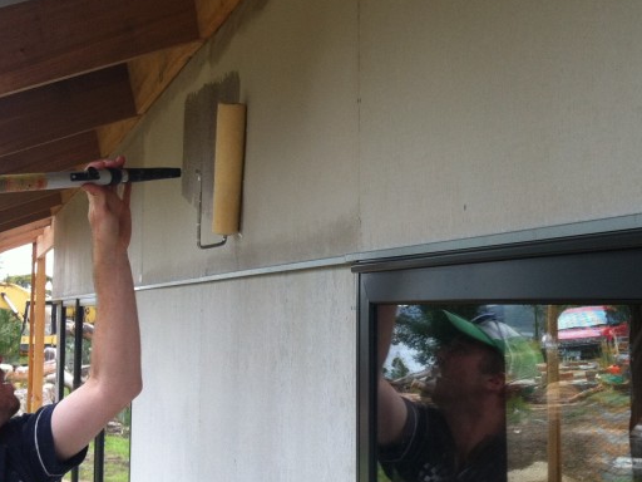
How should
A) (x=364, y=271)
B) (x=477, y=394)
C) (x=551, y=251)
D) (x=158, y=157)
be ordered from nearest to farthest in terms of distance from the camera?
(x=551, y=251)
(x=477, y=394)
(x=364, y=271)
(x=158, y=157)

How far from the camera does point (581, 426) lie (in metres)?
1.38

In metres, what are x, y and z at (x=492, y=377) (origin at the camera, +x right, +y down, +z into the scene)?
(0.28, 0.22, 1.64)

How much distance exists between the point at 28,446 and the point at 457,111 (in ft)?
5.76

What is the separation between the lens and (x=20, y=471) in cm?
286

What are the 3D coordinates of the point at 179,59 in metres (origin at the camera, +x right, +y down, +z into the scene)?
(-0.57, -0.74, 4.15)

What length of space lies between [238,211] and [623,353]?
6.44 feet

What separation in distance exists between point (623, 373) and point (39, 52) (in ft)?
9.52

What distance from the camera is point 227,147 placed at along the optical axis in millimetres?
3059

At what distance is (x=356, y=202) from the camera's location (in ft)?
7.15

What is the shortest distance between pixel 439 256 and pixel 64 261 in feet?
26.6

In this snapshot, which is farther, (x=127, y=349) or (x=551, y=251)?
(x=127, y=349)

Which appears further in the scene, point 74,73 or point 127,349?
point 74,73

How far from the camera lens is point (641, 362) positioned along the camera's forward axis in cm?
122

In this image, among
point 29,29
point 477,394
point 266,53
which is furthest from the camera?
point 29,29

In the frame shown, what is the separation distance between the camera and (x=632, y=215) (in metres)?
1.21

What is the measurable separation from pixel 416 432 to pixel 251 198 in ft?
4.06

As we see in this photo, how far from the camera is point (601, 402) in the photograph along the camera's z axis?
1324 millimetres

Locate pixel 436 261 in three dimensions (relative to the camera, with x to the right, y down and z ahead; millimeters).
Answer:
(200, 35, 1737)

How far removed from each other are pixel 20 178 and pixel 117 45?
3.95ft

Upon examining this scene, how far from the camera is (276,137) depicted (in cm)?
276

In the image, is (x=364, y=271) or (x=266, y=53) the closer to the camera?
(x=364, y=271)

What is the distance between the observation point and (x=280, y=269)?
267cm
